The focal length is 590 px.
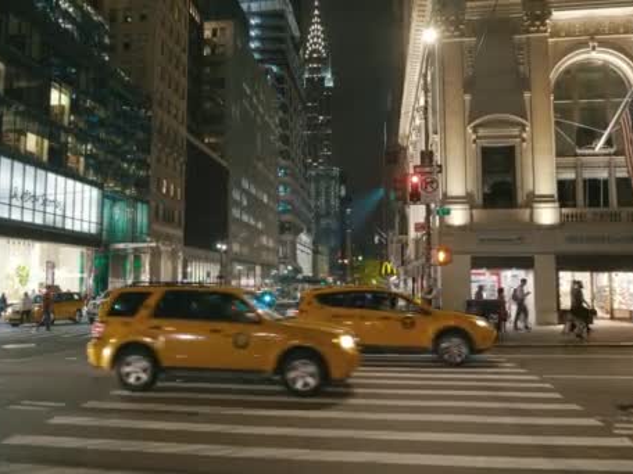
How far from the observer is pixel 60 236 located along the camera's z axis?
140 ft

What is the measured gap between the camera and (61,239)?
141ft

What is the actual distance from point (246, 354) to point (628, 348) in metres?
14.1

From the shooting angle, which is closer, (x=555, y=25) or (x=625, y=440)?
(x=625, y=440)

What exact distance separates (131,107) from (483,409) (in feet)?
186

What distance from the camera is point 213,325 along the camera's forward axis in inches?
404

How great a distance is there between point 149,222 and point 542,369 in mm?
53842

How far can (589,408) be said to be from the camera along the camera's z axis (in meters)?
9.84

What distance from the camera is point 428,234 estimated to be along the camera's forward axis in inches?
878

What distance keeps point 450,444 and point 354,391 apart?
3565 millimetres

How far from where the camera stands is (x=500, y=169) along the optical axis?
30385 millimetres

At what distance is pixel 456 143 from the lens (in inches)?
1193

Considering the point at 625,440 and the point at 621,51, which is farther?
the point at 621,51

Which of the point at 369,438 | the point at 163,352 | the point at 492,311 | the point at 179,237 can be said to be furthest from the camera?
the point at 179,237

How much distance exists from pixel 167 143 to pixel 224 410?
211 ft

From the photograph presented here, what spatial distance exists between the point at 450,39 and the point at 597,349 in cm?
1847

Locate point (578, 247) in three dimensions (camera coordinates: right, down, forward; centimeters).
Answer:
(1253, 50, 2916)

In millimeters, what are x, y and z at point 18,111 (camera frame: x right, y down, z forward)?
(-20389, -8608, 38902)

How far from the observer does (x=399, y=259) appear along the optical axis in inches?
2077

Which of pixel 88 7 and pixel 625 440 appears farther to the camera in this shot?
pixel 88 7

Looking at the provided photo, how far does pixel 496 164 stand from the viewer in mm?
30387

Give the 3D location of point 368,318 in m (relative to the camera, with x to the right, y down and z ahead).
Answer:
(1.27, 2.01, 14.63)

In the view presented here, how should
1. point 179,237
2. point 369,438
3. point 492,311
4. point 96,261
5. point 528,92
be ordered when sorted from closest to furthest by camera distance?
1. point 369,438
2. point 492,311
3. point 528,92
4. point 96,261
5. point 179,237
